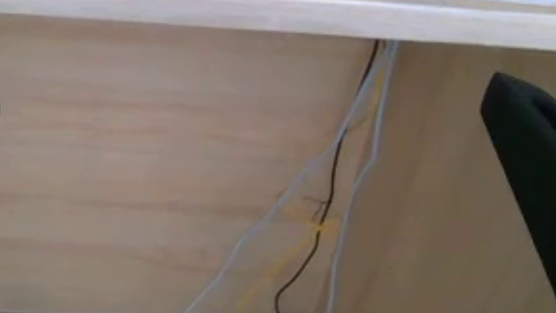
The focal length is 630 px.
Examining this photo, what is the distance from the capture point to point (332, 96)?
85.4 cm

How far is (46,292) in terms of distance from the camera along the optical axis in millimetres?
1078

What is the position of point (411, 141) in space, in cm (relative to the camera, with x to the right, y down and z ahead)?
(15.1, -1.8, 75.0)

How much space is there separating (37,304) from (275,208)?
48.7 centimetres

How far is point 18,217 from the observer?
95.6 cm

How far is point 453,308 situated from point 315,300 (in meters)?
0.484

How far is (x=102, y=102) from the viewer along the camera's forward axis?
0.828 m

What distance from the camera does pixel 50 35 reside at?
2.487ft

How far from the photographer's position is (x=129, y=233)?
996 mm

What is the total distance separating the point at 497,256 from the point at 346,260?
0.412 m

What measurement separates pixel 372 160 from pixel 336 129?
0.066 meters

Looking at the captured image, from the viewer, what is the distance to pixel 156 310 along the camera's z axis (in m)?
1.128

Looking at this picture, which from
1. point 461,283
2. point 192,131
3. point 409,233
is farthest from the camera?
point 192,131

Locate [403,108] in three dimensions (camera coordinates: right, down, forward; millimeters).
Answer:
(146, -58, 766)

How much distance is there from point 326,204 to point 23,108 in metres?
0.473

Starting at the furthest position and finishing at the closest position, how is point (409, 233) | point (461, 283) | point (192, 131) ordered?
1. point (192, 131)
2. point (409, 233)
3. point (461, 283)

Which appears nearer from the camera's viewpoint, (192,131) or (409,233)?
(409,233)

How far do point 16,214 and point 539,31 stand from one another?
0.849 metres

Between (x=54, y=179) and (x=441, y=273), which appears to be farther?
(x=54, y=179)

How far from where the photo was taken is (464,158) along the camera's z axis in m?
0.636

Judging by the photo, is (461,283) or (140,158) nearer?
(461,283)

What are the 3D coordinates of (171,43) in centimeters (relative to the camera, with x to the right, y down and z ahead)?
(-13.9, -14.5, 78.1)

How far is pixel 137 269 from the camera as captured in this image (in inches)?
41.42
